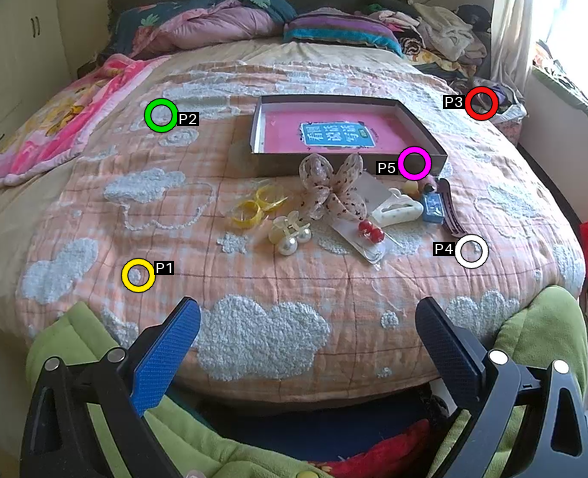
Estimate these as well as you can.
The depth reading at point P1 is 267 millimetres.
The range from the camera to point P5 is 358 millimetres.
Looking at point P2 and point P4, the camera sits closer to point P4.
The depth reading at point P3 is 1143 millimetres.
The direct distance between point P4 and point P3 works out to 1492 millimetres.
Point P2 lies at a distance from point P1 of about 424 millimetres.
